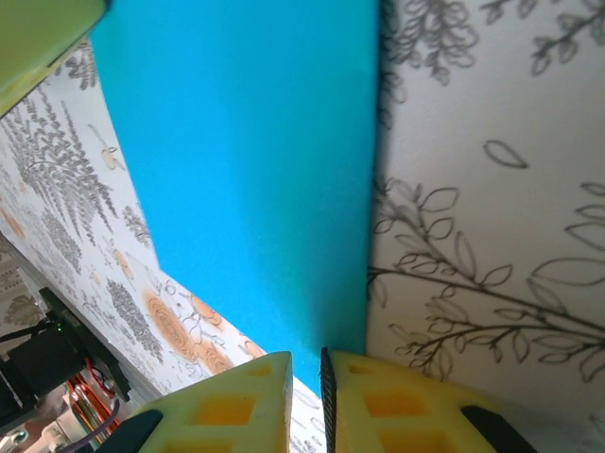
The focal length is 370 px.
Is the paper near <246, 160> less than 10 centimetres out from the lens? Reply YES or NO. YES
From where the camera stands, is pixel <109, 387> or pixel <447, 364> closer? Pixel <447, 364>, I think.
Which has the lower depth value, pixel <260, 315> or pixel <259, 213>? Closer: pixel <259, 213>
